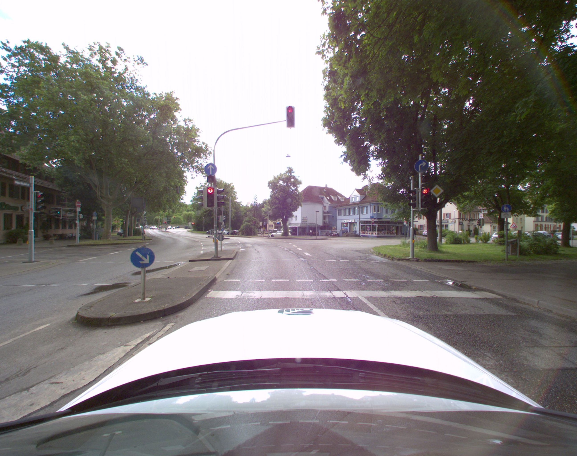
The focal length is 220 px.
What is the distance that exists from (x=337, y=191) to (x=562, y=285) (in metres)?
62.2

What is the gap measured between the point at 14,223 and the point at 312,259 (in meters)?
31.6

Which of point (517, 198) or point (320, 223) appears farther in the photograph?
point (320, 223)

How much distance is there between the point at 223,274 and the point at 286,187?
90.4 feet

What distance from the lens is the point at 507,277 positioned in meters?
6.76

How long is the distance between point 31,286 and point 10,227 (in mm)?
25933

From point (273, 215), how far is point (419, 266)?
3079 cm

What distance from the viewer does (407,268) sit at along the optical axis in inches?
334

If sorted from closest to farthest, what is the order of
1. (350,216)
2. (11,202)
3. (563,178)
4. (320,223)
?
(563,178), (11,202), (350,216), (320,223)

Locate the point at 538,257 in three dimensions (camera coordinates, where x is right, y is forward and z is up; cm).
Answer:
(1389, 1221, -171)

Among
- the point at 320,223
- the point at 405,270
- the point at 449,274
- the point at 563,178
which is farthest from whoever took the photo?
the point at 320,223

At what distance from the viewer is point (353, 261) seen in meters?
9.90

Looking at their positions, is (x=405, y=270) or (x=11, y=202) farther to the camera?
(x=11, y=202)

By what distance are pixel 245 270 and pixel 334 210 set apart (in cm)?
5578

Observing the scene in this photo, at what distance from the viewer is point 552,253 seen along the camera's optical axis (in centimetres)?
1433

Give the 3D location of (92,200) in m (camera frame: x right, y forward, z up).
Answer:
(-25.71, 27.68, 3.29)

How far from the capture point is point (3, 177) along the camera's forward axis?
67.9ft

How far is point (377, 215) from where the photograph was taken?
43048 mm

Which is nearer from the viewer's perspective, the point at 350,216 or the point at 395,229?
the point at 395,229

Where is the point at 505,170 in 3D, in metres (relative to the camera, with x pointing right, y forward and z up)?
(9.06, 9.19, 2.37)

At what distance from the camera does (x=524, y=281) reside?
20.5 feet

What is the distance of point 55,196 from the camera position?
2870 cm

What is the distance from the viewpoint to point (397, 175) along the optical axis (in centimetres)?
1425
